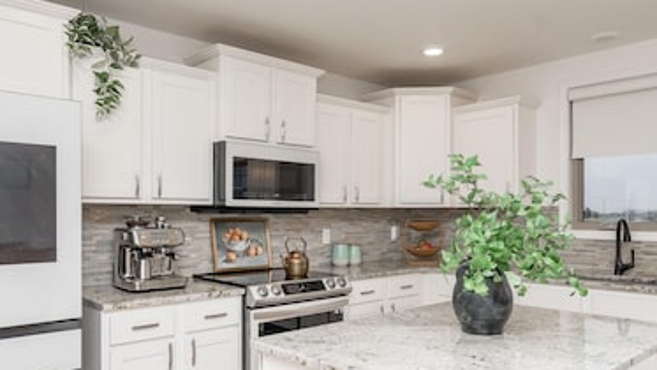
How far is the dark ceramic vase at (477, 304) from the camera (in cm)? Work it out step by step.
Opposite edges: (467, 263), (467, 334)
True size ≈ 24.2 cm
Size in the image = 334 − 263 = 71 px
Focal length ≈ 550 px
Depth = focal length × true size / size in the image = 550 × 24.2 / 71 = 187.5 cm
